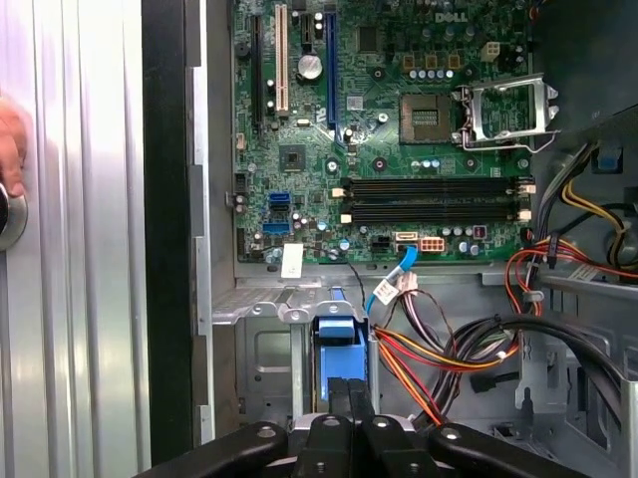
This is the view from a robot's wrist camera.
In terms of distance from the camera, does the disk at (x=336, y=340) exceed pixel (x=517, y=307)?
no

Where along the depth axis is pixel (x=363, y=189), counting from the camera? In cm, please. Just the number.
32

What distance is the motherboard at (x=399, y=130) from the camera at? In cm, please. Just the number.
32

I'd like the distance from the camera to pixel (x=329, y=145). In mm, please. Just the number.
325

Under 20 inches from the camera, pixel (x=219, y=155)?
yes

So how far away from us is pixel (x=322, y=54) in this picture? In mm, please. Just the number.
323

